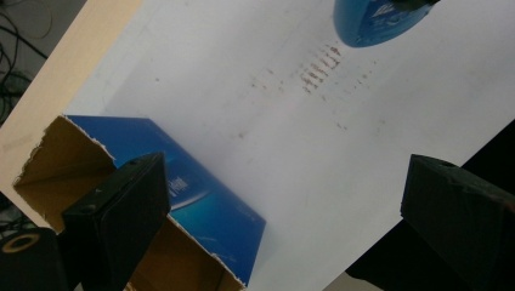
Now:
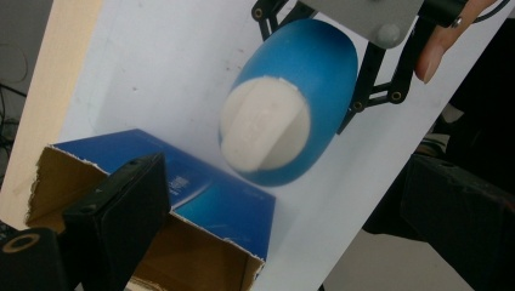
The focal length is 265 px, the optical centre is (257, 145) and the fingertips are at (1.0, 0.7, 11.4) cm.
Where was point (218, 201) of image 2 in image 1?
[211, 213]
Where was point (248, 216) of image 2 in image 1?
[237, 235]
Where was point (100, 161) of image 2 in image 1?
[107, 144]
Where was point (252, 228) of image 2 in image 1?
[239, 249]
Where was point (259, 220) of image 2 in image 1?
[247, 242]
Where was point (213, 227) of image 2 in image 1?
[203, 239]
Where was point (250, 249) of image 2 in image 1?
[235, 270]
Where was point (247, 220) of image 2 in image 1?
[236, 239]
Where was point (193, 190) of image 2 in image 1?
[191, 196]
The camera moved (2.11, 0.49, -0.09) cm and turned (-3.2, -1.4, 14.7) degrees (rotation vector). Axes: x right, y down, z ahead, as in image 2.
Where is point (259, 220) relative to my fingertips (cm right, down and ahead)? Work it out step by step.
Same point in image 1: (247, 242)
Lens distortion: small
Corrected for the turn = (247, 242) rotated by (3.2, 1.4, -14.7) degrees = (276, 224)
Disparity in x = 276 - 259 = 17 px
Pixels from centre = 276 - 257 = 19 px
Depth = (focal length * move right - pixels from centre * move ahead) / disparity = (265 * 2.11 - 19 * (-0.09)) / 17 = (559.15 - (-1.71)) / 17 = 560.86 / 17 = 33.0 cm
Right of the camera = (x - centre x) * depth / focal length = (259 - 257) * 33.0 / 265 = 0.2 cm
Down from the camera = (y - centre y) * depth / focal length = (220 - 145) * 33.0 / 265 = 9.3 cm
Offset = (right, down, depth) - fingertips = (0.2, 9.3, 33.0) - (1.0, 0.7, 11.4) = (-0.8, 8.6, 21.6) cm
If I closed now, would that point be between the fingertips? no
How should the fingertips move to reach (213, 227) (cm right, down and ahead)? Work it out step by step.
Same point in image 1: (203, 239)
Lens distortion: small
Corrected for the turn = (203, 239) rotated by (3.2, 1.4, -14.7) degrees = (234, 232)
Disparity in x = 234 - 213 = 21 px
Pixels from centre = 234 - 257 = -23 px
Depth = (focal length * move right - pixels from centre * move ahead) / disparity = (265 * 2.11 - (-23) * (-0.09)) / 21 = (559.15 - 2.07) / 21 = 557.08 / 21 = 26.5 cm
Right of the camera = (x - centre x) * depth / focal length = (213 - 257) * 26.5 / 265 = -4.4 cm
Down from the camera = (y - centre y) * depth / focal length = (227 - 145) * 26.5 / 265 = 8.2 cm
Offset = (right, down, depth) - fingertips = (-4.4, 8.2, 26.5) - (1.0, 0.7, 11.4) = (-5.4, 7.5, 15.1) cm
If I closed now, would that point be between the fingertips? no
